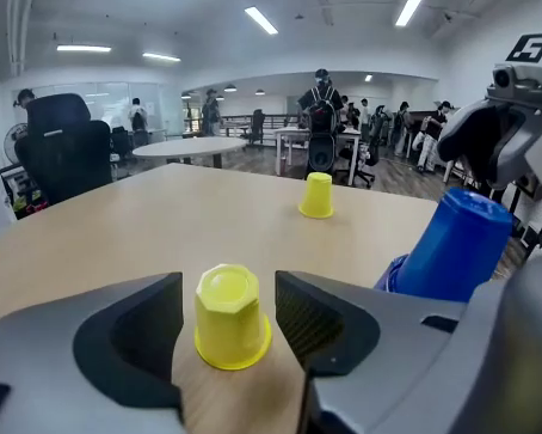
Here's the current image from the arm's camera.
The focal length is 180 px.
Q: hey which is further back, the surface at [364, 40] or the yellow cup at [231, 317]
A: the surface at [364, 40]
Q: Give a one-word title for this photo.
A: Cups
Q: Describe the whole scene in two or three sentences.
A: A gripper's open jaws are around an upside-down yellow cup on a light wooden table, with another yellow cup farther back. On the right, a second gripper is by a tilted blue cup. Behind the table is a large, bright room with people, tables, chairs and ceiling lights.
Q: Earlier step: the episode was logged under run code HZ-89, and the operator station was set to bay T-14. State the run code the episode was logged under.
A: HZ-89
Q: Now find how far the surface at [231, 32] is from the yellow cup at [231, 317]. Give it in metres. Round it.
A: 6.1 m
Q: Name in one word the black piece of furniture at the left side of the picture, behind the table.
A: Chair
